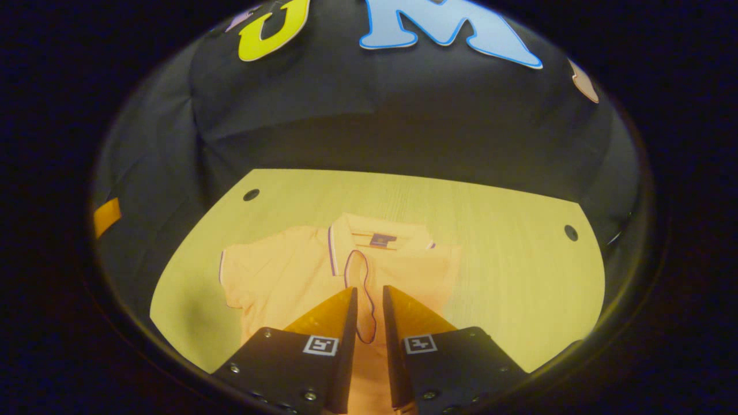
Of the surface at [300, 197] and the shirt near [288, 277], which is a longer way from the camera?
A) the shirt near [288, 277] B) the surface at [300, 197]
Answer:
B) the surface at [300, 197]
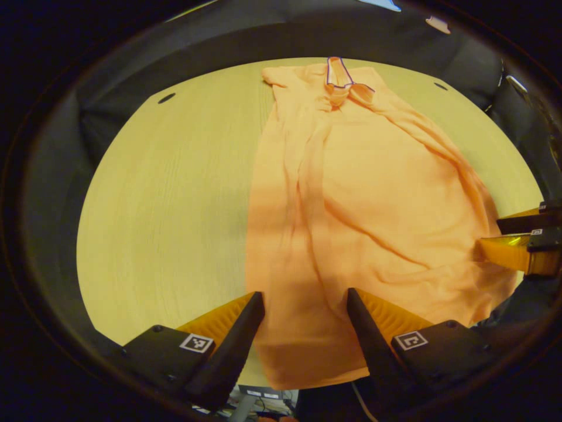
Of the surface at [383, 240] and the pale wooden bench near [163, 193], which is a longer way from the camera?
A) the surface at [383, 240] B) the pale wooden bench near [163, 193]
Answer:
B) the pale wooden bench near [163, 193]
